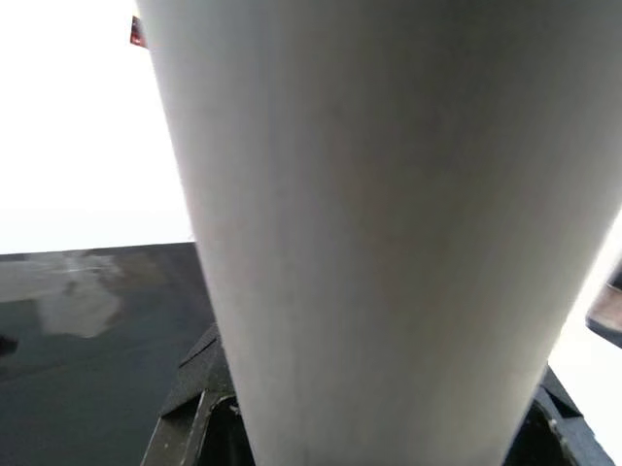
- Estimate the camera's range to point (x=509, y=43).
(A) 36 mm
(B) 24 mm
(C) 10 mm
(D) 16 mm
- (A) 36 mm
- between point (x=551, y=443) and point (x=543, y=23) which is further from camera
(A) point (x=543, y=23)
(B) point (x=551, y=443)
- (B) point (x=551, y=443)
- How far from the camera would you say the leg near (x=389, y=222) is?
(A) 20 mm
(B) 44 mm
(C) 203 mm
(D) 94 mm
- (B) 44 mm
- Distance from point (x=543, y=23) to the leg near (x=389, y=222)? I need it in mm.
- 24 mm.
